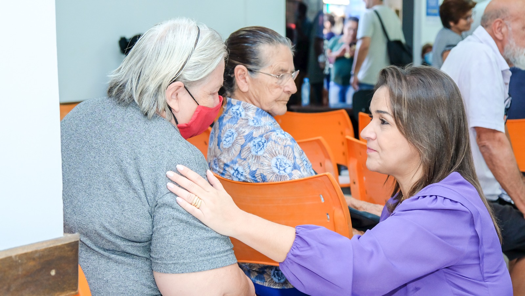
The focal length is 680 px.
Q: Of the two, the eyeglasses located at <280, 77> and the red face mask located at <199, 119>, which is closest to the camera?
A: the red face mask
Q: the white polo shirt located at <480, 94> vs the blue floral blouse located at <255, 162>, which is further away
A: the white polo shirt
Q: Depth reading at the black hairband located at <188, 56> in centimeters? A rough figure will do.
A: 139 centimetres
